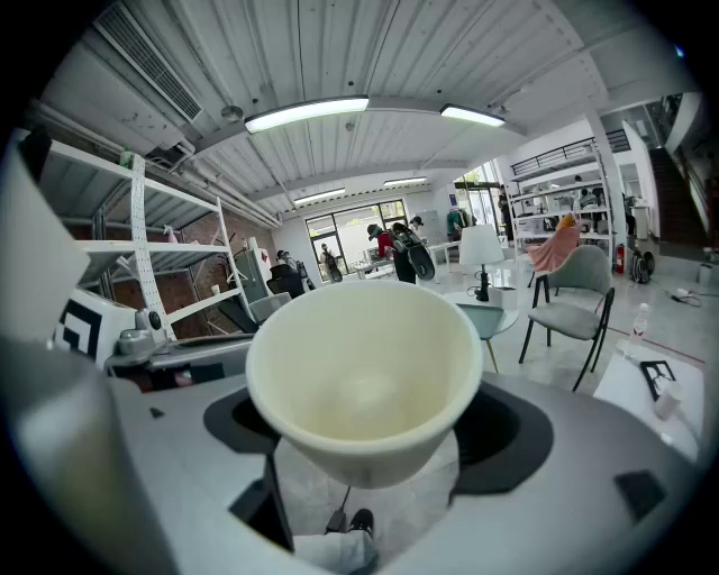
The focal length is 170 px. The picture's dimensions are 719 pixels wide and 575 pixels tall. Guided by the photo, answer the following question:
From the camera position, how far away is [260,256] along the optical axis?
2.316 meters

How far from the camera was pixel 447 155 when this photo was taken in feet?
10.690

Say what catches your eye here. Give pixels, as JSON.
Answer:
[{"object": "empty cup", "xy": [362, 380]}]

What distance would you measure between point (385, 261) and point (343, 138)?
2116 millimetres

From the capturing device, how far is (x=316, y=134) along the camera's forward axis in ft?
6.352

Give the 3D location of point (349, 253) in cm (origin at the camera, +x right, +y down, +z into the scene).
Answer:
(-42.7, -104.8, 520.7)

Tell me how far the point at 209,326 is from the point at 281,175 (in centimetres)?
289.7

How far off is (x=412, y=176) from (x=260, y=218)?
4.228 meters

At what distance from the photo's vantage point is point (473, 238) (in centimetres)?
67.7

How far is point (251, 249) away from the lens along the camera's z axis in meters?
2.285

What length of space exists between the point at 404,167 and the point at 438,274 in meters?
2.641

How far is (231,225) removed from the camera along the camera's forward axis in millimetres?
2690

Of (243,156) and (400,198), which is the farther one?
(400,198)

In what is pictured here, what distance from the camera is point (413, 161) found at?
11.357ft

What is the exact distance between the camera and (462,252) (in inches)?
29.74

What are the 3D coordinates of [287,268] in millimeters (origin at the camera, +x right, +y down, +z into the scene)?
(-966, -227, 2033)
